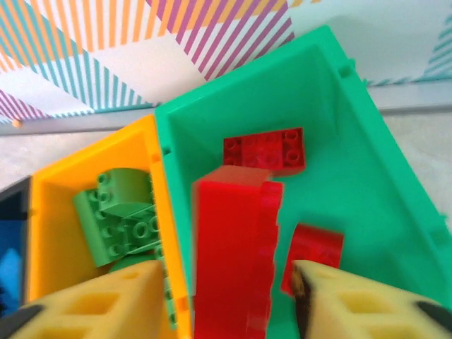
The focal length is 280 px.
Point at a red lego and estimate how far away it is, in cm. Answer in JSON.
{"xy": [277, 151], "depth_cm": 20.6}
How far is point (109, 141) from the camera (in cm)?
19.9
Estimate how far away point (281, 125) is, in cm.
21.4
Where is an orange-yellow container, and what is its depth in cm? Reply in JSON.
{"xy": [60, 260], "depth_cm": 20.6}
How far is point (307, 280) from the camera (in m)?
0.076
